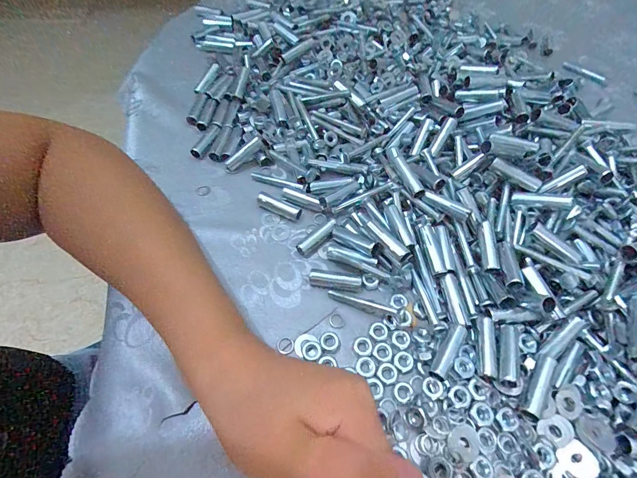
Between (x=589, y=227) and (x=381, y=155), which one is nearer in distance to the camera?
(x=589, y=227)

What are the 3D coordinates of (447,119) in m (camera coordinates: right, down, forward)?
(0.120, -0.111, 0.314)

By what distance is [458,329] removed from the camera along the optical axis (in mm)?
228

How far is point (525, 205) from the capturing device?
264mm

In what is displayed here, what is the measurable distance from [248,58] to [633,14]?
59.7 centimetres

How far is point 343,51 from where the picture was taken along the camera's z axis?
0.374 metres

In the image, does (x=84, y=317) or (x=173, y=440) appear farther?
(x=84, y=317)

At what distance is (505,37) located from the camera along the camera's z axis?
475 millimetres

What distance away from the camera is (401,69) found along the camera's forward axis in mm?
358

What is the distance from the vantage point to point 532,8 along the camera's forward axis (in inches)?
21.46

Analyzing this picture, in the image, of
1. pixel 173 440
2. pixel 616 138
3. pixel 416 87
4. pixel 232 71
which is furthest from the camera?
pixel 232 71

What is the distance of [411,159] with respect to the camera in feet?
1.033

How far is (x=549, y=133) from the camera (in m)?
0.289

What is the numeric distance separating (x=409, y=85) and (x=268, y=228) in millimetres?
210

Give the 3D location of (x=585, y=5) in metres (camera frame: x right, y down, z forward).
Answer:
(0.429, -0.376, 0.545)

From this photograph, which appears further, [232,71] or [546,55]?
[546,55]

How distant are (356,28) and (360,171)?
193 millimetres

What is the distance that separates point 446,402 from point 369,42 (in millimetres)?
357

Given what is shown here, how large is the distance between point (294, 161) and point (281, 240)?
0.083 m

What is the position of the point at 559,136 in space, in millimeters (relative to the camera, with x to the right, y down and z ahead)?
(206, -88, 290)

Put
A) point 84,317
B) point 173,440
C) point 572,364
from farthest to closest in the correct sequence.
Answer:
point 84,317 > point 572,364 > point 173,440

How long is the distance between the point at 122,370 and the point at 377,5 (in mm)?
446

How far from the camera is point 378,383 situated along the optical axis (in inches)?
8.57
